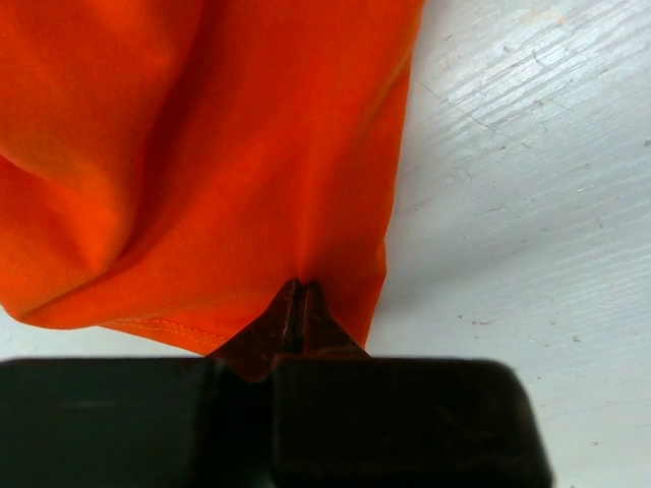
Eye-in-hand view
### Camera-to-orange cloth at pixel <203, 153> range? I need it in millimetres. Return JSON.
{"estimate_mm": 118}

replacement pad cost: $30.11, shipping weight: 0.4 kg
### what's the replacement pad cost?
It's $30.11.

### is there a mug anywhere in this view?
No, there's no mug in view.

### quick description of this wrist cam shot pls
A dark two-finger gripper is at the hemmed edge of an orange cloth lying on a scuffed white surface.

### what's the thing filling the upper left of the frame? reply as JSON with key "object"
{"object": "orange cloth"}

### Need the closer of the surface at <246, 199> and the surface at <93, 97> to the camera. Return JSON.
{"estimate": "surface at <93, 97>"}

